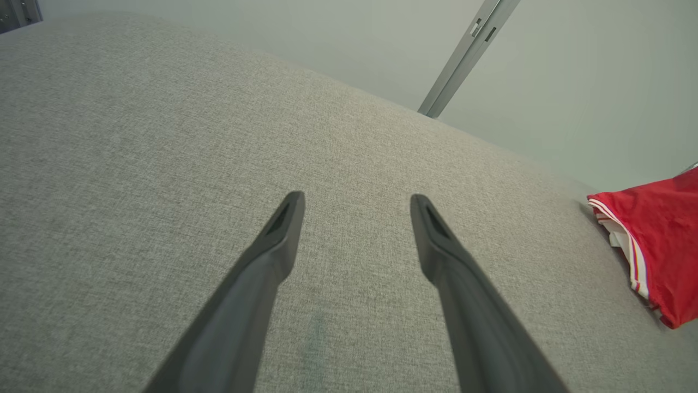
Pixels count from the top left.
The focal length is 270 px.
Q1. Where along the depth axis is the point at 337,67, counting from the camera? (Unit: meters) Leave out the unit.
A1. 0.661

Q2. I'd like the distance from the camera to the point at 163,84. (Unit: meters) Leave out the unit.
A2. 0.234

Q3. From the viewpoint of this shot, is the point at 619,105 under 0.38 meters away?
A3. No

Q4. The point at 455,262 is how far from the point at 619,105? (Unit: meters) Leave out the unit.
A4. 0.998

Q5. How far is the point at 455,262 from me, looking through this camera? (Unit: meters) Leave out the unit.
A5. 0.079

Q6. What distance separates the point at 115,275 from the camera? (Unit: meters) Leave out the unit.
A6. 0.132

